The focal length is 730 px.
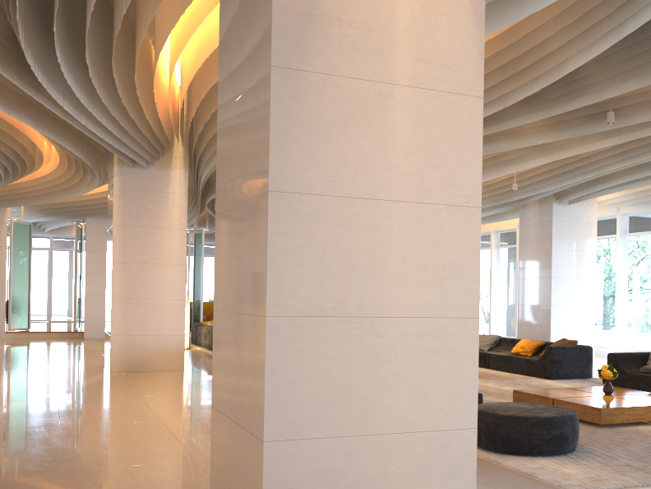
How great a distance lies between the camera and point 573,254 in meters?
16.1

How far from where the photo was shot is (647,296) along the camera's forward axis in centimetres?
1663

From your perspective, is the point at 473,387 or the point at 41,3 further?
the point at 41,3

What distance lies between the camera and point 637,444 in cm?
666

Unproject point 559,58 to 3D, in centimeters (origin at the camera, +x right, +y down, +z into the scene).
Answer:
(219, -174, 685)

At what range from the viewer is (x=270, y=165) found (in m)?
3.70

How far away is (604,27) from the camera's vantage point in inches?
239

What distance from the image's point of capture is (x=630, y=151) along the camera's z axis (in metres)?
11.0

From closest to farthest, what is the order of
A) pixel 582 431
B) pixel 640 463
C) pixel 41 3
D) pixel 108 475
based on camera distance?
pixel 108 475
pixel 640 463
pixel 582 431
pixel 41 3

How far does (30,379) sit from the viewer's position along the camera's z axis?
11281 millimetres

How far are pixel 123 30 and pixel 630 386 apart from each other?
8475mm

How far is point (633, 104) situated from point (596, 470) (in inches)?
187

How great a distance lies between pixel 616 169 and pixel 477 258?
28.7ft

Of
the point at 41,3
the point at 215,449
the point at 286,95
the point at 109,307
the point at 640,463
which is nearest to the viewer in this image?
the point at 286,95

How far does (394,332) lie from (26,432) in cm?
471

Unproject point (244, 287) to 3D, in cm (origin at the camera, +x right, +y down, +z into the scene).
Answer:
(-45, 24, 406)

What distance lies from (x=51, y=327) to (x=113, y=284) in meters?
12.7

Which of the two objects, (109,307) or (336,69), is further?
(109,307)

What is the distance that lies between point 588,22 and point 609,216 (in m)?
12.7

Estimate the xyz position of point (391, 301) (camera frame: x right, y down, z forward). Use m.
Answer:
(0.36, 0.31, 3.89)

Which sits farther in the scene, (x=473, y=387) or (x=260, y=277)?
(x=473, y=387)

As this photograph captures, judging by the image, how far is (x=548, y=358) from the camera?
1215cm

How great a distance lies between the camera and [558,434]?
239 inches
